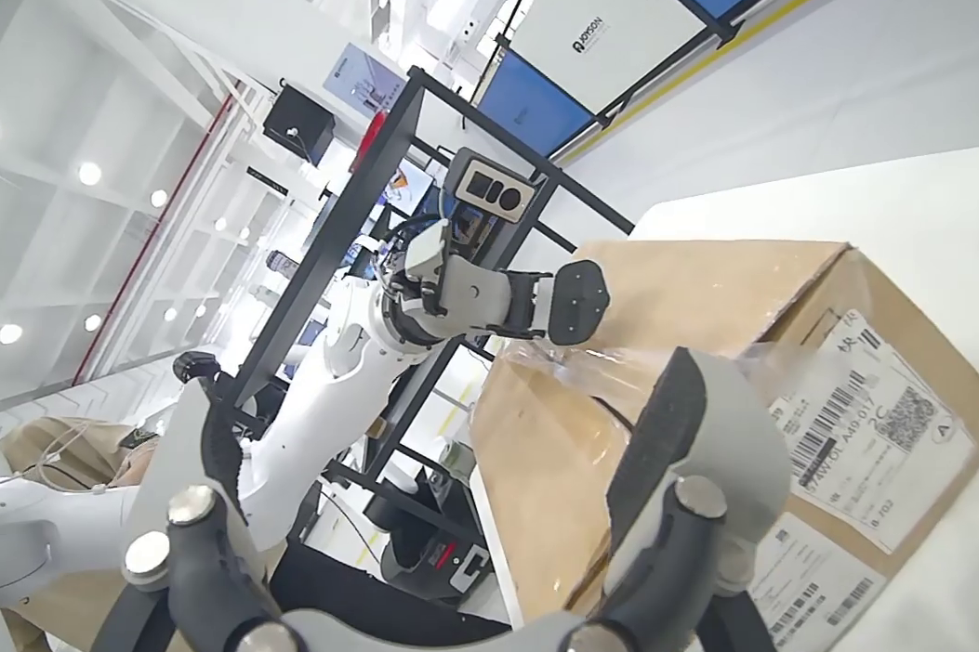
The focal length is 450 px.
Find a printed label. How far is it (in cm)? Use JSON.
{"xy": [878, 447], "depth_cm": 20.9}
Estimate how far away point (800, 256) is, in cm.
20.1
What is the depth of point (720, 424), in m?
0.077
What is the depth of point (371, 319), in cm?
39.7
